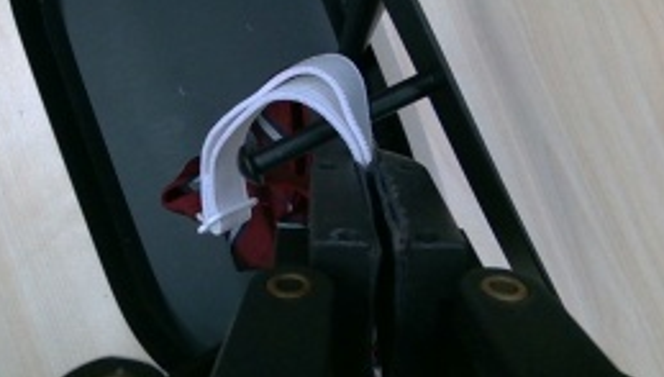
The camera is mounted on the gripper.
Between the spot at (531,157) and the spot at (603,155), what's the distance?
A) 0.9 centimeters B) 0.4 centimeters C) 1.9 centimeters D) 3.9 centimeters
D) 3.9 centimeters
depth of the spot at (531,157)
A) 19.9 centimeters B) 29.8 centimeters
B) 29.8 centimeters
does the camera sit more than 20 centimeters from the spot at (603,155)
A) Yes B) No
A) Yes
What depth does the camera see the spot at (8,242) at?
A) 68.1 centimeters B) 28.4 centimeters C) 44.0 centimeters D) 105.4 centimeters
B) 28.4 centimeters
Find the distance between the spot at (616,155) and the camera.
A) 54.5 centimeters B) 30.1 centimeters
B) 30.1 centimeters
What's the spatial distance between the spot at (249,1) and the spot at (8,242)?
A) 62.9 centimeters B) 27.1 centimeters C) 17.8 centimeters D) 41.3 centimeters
C) 17.8 centimeters
